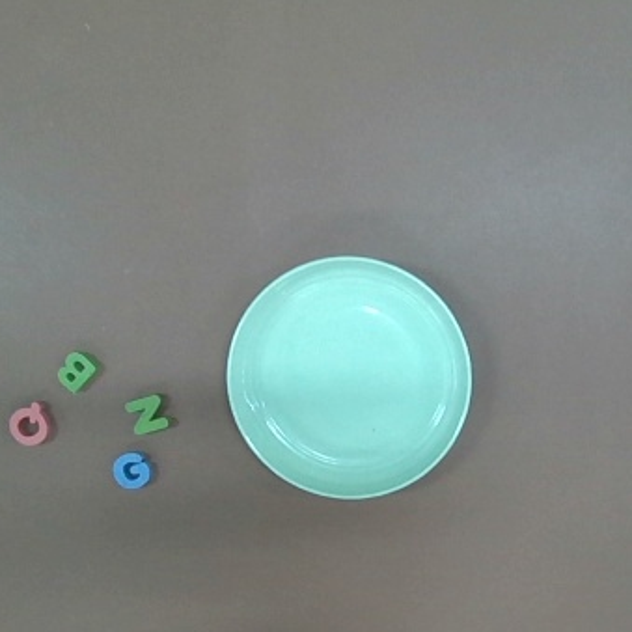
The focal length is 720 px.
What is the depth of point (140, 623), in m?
0.646
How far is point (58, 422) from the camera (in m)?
0.616
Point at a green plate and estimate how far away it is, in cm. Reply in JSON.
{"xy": [349, 362], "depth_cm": 60.3}
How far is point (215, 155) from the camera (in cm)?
58.0
